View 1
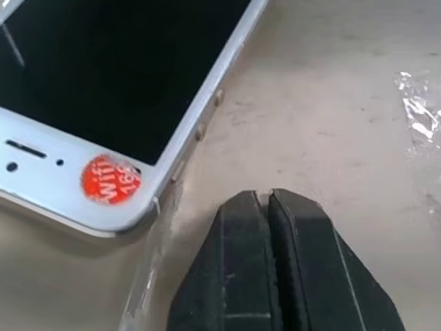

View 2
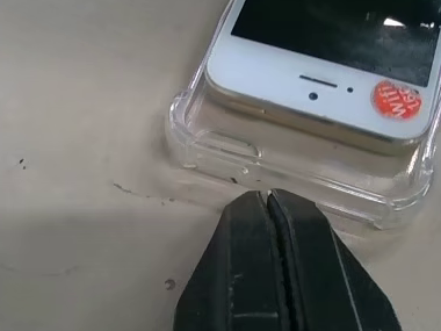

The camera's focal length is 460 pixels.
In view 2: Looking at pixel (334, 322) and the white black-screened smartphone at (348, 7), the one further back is the white black-screened smartphone at (348, 7).
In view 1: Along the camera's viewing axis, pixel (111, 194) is nine centimetres out.
